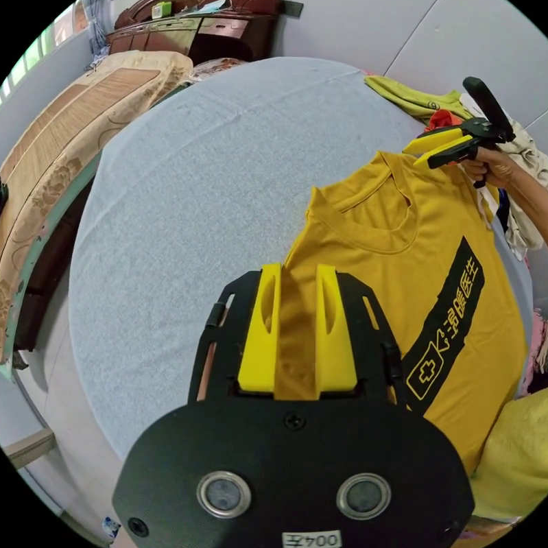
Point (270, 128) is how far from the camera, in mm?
229 mm
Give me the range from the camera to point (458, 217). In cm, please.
25.0 cm
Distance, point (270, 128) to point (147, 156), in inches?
6.8 in
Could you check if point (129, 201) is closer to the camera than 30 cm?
yes
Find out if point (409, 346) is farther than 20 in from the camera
no
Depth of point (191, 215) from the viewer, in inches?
7.5 in
